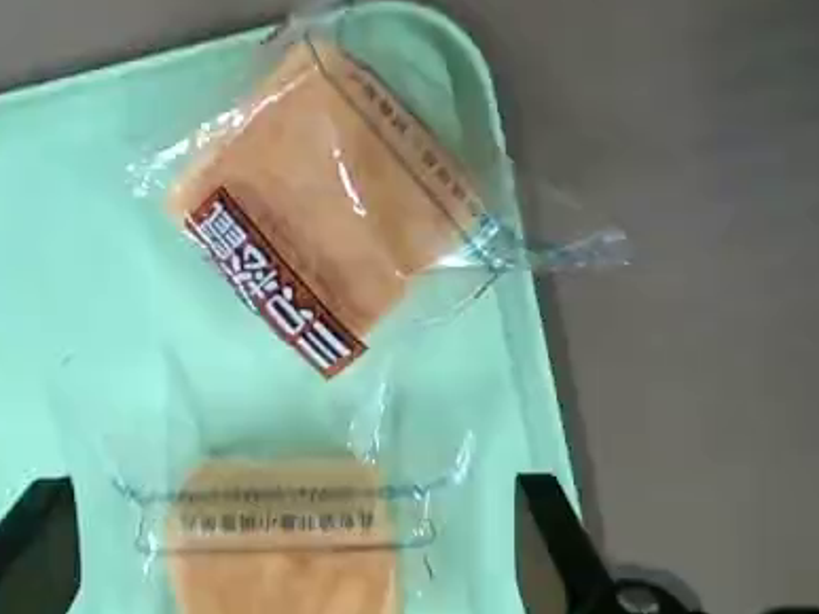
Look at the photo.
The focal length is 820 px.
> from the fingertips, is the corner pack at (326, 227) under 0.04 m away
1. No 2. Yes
1.
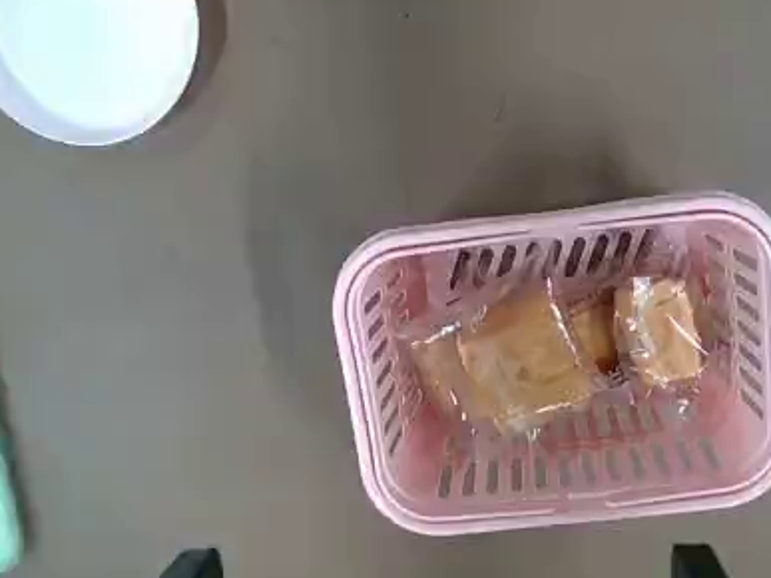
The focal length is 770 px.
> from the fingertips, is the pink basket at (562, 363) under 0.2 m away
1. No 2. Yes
1.
